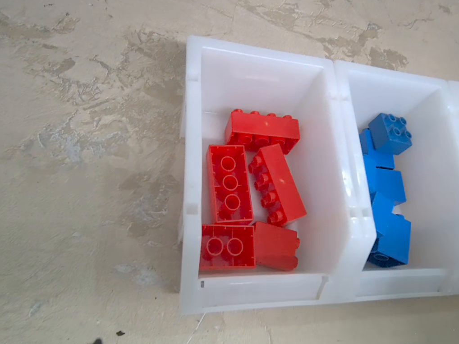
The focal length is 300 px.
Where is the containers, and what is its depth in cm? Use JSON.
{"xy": [255, 293], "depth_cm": 21.5}
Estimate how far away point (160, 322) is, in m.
0.23
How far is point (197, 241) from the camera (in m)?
0.18
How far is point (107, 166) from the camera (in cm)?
25.5
